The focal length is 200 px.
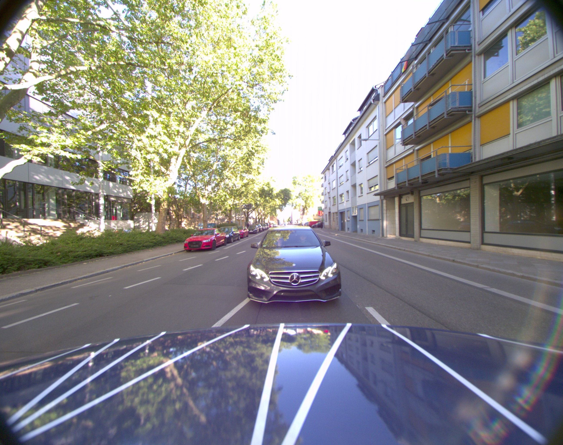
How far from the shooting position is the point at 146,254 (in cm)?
1145

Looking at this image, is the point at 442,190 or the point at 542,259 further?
the point at 442,190

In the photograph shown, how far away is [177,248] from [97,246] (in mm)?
4523

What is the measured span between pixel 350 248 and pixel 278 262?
9.85m

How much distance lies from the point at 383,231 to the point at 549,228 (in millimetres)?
9489

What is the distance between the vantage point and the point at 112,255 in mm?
9984

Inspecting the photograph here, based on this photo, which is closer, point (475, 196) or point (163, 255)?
point (475, 196)

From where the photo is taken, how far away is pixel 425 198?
12.7m

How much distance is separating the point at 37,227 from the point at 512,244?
84.6 ft

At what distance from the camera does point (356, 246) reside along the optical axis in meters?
13.7

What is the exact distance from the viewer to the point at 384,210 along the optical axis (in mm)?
17166

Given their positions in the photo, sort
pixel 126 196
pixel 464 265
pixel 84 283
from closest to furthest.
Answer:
pixel 84 283
pixel 464 265
pixel 126 196

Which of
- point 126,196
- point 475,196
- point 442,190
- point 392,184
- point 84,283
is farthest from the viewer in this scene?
point 126,196

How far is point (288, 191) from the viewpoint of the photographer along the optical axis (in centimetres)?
4769

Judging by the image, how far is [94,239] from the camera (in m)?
10.6

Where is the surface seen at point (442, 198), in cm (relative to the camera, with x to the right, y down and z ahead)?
(1030, -169, 1272)

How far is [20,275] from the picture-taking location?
6.60 metres

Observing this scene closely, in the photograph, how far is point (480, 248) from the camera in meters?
8.87

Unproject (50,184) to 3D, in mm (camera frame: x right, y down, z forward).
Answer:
(-21291, -3697, 18106)

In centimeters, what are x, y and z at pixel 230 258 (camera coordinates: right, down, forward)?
(-260, 169, 981)

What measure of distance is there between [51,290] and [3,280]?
203cm

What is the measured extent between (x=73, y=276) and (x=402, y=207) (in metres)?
18.3

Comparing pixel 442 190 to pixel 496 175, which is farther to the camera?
pixel 442 190
